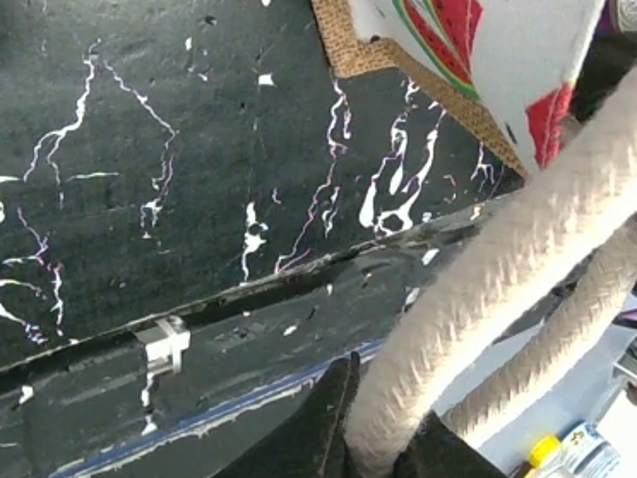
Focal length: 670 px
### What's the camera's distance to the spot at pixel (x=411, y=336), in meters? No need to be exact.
It's 0.08 m away.

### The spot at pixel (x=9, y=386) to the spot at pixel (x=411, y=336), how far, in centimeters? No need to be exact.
Straight line: 22 cm.

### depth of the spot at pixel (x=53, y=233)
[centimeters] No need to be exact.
Maybe 23 cm.

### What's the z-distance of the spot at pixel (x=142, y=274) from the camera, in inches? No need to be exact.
Roughly 10 in.

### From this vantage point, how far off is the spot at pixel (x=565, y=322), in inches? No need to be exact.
It's roughly 5 in from the lens.

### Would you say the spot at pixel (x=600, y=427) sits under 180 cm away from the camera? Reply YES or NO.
YES.

